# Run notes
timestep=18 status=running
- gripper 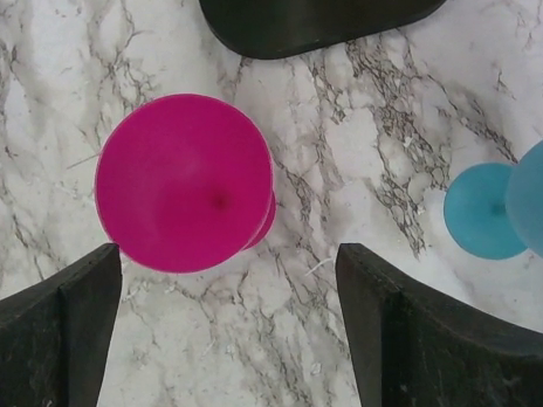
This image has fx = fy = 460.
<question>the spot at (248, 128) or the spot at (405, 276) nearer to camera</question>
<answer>the spot at (405, 276)</answer>
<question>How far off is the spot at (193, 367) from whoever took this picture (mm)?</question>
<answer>approximately 366mm</answer>
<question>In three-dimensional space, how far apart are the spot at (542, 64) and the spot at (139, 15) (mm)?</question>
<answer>approximately 334mm</answer>
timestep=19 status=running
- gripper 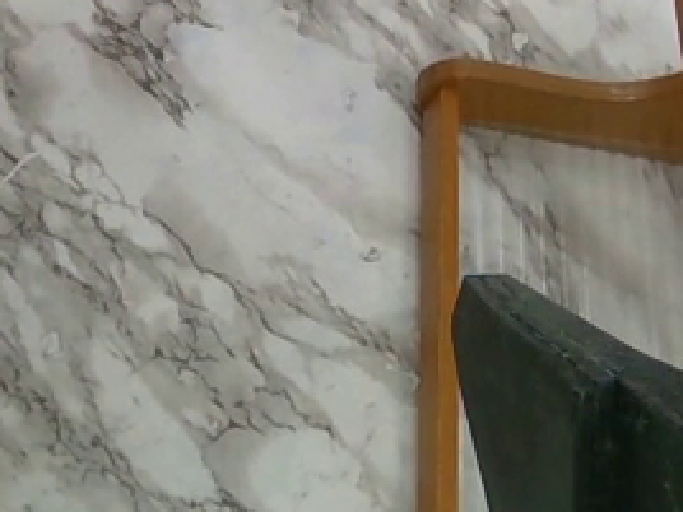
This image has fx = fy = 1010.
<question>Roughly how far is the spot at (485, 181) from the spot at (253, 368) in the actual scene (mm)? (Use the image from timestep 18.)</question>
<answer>approximately 232mm</answer>
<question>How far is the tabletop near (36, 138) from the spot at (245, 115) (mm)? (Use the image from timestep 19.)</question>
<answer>approximately 96mm</answer>
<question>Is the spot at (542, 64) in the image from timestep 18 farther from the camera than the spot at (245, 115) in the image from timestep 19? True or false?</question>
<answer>false</answer>
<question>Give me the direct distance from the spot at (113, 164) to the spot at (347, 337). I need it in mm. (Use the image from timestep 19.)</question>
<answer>approximately 126mm</answer>
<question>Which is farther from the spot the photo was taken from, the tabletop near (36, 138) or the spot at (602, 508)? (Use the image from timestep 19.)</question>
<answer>the tabletop near (36, 138)</answer>
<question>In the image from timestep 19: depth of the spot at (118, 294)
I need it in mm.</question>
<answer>approximately 414mm</answer>
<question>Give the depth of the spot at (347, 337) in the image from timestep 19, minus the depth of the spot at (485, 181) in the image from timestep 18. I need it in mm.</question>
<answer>75mm</answer>
